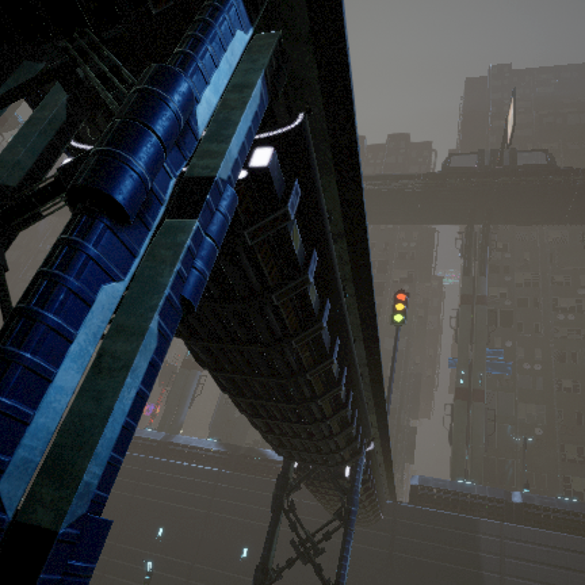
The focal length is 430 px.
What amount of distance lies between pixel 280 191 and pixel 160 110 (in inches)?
104

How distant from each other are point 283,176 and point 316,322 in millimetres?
2689

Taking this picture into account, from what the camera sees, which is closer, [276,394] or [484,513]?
[276,394]

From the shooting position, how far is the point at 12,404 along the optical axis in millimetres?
2133

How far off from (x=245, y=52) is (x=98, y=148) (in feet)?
9.92

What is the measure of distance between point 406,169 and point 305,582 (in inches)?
2019

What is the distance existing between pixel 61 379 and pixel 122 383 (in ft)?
1.72

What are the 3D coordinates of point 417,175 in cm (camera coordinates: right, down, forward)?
(1088, -989, 3914)

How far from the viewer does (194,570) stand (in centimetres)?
2522

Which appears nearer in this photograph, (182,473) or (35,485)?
(35,485)

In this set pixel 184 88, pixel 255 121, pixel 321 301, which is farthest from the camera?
pixel 321 301

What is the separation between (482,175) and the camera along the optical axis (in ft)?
123

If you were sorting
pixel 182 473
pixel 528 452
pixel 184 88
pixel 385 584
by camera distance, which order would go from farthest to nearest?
pixel 528 452
pixel 182 473
pixel 385 584
pixel 184 88

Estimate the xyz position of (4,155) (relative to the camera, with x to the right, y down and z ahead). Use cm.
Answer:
(-326, -152, 519)

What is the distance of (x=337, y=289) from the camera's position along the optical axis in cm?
829

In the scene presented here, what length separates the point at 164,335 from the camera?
10.9ft

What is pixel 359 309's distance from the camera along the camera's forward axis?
966 centimetres

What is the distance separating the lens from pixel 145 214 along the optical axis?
311 cm

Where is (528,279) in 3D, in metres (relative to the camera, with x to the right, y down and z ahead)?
(24.75, -1.13, 45.69)

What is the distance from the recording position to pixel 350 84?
19.0ft

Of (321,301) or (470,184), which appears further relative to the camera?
(470,184)

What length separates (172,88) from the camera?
11.1 ft

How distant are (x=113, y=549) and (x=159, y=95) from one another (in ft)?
107
